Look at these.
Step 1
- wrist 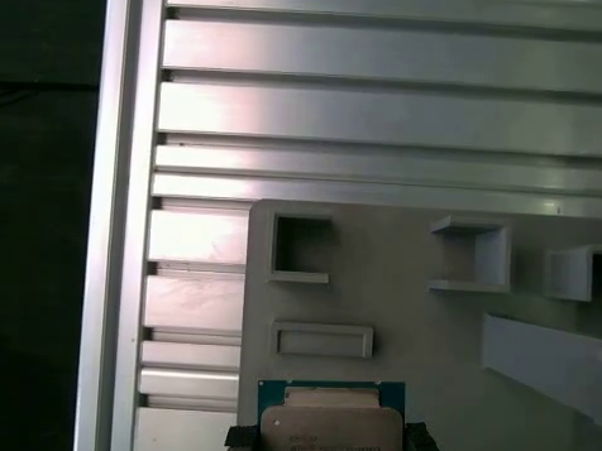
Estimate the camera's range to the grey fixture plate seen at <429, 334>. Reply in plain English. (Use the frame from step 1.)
From where the picture was taken, the grey fixture plate seen at <429, 334> is about 29.2 cm away.
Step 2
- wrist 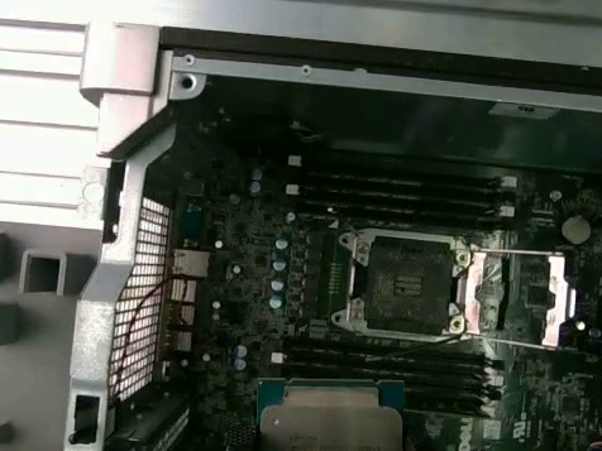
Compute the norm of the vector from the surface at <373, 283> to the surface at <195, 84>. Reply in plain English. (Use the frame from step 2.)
The segment joining the surface at <373, 283> and the surface at <195, 84> has a length of 19.3 cm.
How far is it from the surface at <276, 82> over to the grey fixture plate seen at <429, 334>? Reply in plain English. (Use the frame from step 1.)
The estimated distance from the grey fixture plate seen at <429, 334> to the surface at <276, 82> is 17.8 cm.
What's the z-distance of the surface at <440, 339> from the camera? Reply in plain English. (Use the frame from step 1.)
The z-distance from the camera to the surface at <440, 339> is 29.1 cm.
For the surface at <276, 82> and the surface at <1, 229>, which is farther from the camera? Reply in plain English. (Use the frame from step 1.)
Looking at the surface at <276, 82> and the surface at <1, 229>, the one further back is the surface at <1, 229>.
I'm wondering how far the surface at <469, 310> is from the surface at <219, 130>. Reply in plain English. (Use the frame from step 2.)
Straight-line distance, the surface at <219, 130> to the surface at <469, 310>: 20.6 cm.
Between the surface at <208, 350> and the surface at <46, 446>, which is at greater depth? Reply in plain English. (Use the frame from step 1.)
Measured from the camera, the farther of the surface at <208, 350> and the surface at <46, 446> is the surface at <46, 446>.
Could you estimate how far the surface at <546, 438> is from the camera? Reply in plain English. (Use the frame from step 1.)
The distance from the camera to the surface at <546, 438> is 28.6 cm.
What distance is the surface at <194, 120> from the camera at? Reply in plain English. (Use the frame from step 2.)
The camera sees the surface at <194, 120> at a depth of 24.9 cm.
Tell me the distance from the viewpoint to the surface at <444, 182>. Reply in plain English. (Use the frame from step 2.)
From the lens, the surface at <444, 182> is about 35.7 cm away.
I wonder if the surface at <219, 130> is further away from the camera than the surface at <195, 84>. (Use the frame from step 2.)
yes
